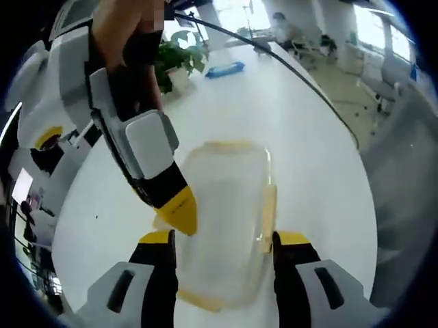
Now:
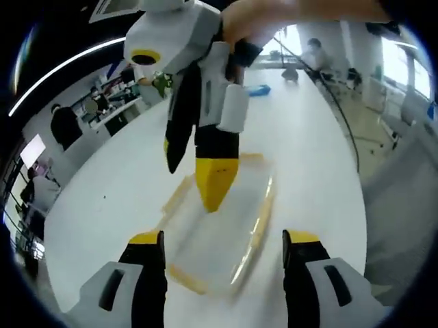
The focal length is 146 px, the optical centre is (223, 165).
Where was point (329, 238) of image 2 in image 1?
[338, 222]
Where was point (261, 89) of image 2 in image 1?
[234, 66]
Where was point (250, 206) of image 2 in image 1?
[247, 201]
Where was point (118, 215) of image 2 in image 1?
[113, 236]
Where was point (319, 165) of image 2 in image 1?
[314, 141]
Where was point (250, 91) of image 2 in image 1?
[223, 70]
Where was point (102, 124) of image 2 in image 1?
[81, 137]
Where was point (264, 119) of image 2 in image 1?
[243, 98]
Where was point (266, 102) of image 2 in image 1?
[242, 79]
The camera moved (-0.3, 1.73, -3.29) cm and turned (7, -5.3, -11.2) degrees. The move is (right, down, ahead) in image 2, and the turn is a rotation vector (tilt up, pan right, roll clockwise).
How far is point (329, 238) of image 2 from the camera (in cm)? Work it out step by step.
Same point in image 1: (338, 222)
Lens distortion: too large to triangulate
Depth ~ 14.3 cm
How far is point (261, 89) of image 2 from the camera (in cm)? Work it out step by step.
Same point in image 1: (234, 66)
Lens distortion: too large to triangulate
Depth ~ 60.4 cm
